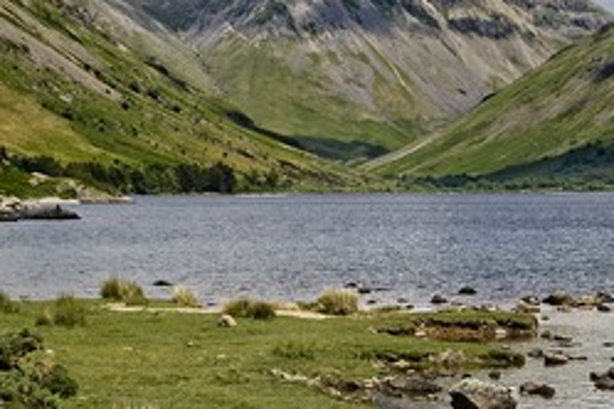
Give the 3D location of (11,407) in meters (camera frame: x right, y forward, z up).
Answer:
(-8.41, 35.65, -5.80)

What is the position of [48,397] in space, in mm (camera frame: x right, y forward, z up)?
(-7638, 36969, -5730)

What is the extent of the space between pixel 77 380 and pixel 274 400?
8.50 meters

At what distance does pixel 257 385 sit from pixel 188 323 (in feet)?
69.1

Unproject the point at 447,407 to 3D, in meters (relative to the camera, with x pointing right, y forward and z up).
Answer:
(6.31, 55.38, -9.14)

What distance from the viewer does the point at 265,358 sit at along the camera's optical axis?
2486 inches

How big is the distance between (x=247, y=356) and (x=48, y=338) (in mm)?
11495

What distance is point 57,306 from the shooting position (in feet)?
254

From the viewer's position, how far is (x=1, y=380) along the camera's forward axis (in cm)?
3662

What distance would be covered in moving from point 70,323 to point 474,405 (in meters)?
31.1

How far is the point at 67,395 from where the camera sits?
47803mm

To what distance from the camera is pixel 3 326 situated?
71694 mm

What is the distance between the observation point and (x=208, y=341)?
68511mm

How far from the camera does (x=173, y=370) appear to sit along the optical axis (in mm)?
58156

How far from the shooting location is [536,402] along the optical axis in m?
56.9

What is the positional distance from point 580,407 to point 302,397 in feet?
42.2

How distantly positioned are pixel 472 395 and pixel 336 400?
611 centimetres

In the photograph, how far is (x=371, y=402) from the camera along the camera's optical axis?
182ft
